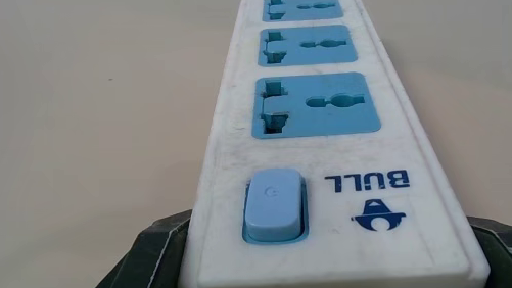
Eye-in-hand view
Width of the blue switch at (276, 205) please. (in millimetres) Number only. 11
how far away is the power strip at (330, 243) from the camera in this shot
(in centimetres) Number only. 7.5
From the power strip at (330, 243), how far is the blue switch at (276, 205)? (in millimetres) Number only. 12
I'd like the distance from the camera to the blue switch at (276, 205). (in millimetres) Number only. 77
